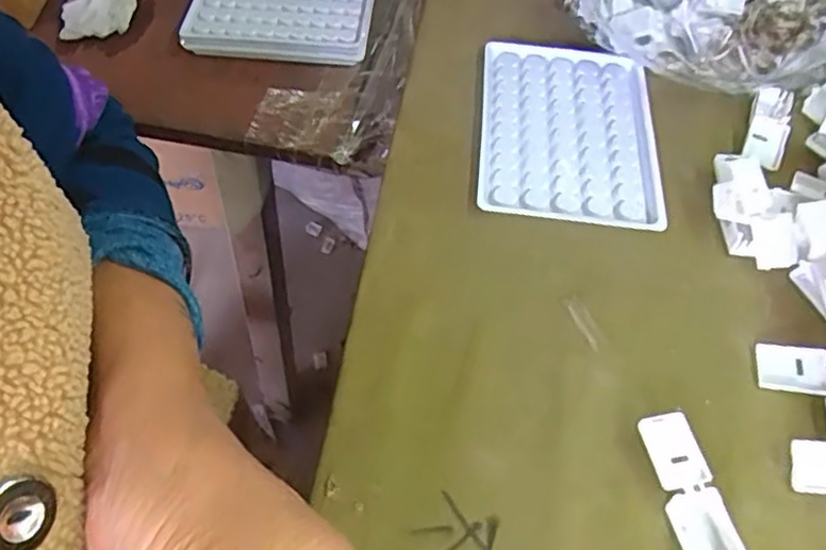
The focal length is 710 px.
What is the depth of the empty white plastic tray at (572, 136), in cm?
39.4
